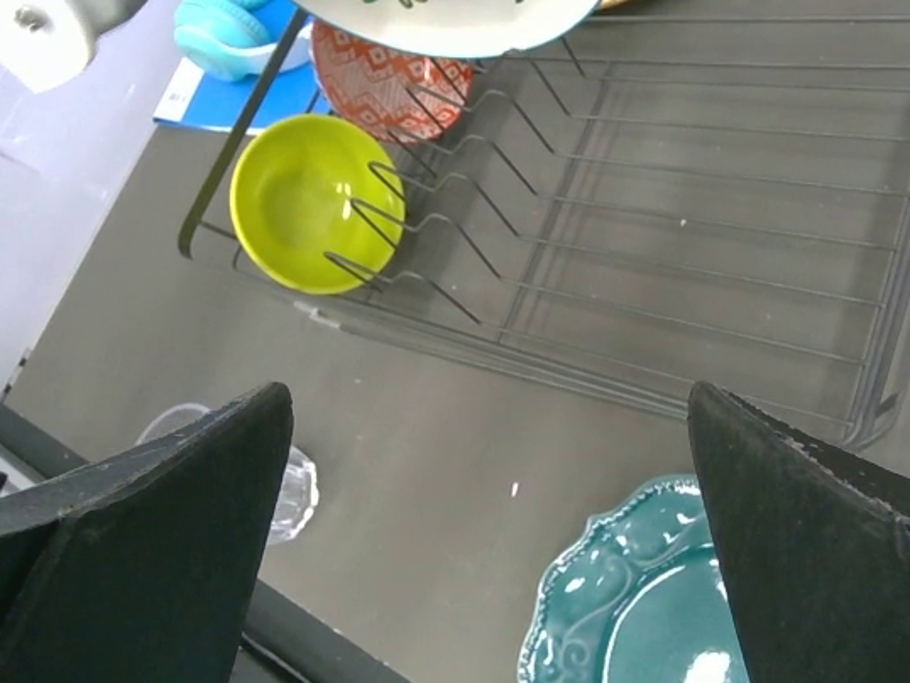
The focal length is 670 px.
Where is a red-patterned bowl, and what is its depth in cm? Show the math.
Position in the image: (379, 88)
Edges: (316, 70), (460, 112)
Size in the image = √((460 − 316)² + (112 − 70)²) = 150 px
Physical size ≈ 10.2 cm
Distance from the camera = focal length × physical size ÷ size in the image = 670 × 10.2 ÷ 150 = 45.6 cm
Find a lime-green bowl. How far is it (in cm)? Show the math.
Position in the image: (296, 181)
Edges: (253, 140), (381, 268)
Size in the image = √((381 − 253)² + (268 − 140)²) = 181 px
Physical size ≈ 11.1 cm
Distance from the camera = focal length × physical size ÷ size in the image = 670 × 11.1 ÷ 181 = 41.1 cm
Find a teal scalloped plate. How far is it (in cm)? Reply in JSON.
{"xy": [631, 629], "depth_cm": 31.7}
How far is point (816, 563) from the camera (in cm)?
9.0
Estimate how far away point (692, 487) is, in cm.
31.6
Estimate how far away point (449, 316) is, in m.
0.443
